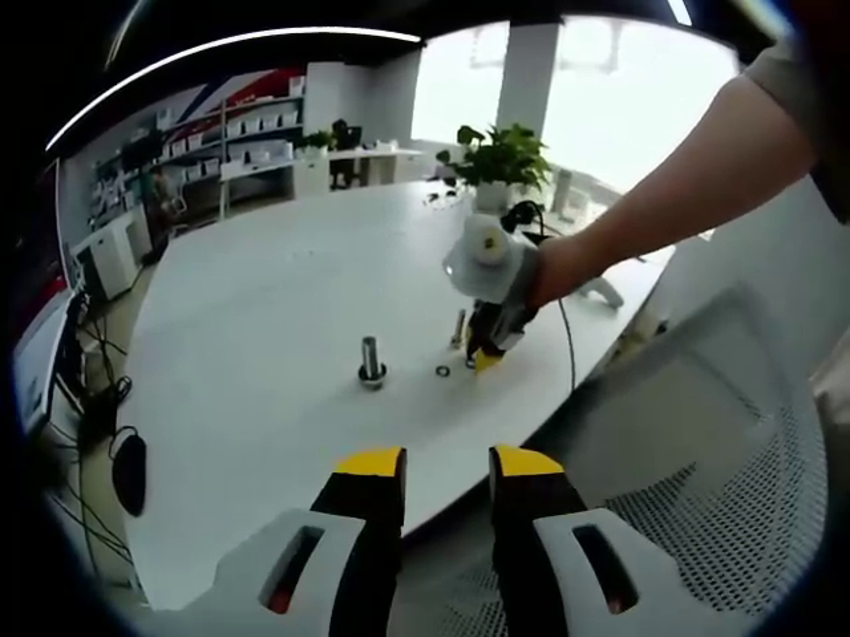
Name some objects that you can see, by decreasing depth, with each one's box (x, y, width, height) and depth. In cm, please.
white desk: [219, 149, 205, 70], 309.0 cm
computer monitor: [336, 126, 27, 24], 307.6 cm
white cabinet: [393, 154, 31, 29], 306.6 cm
green potted plant: [296, 130, 39, 28], 259.3 cm
white cabinet: [292, 158, 37, 41], 243.3 cm
green potted plant: [436, 123, 114, 89], 85.7 cm
white desk: [118, 183, 545, 426], 36.2 cm
metal bolt: [359, 336, 27, 53], 31.9 cm

